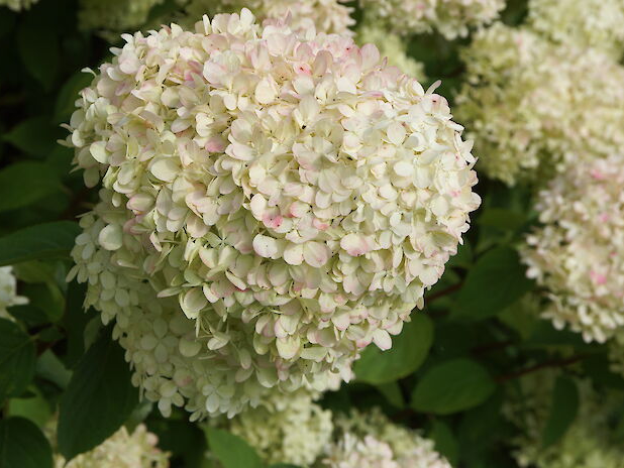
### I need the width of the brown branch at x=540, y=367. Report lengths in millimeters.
4

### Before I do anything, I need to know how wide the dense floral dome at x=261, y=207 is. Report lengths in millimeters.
164

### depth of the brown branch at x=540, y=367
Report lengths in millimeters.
896

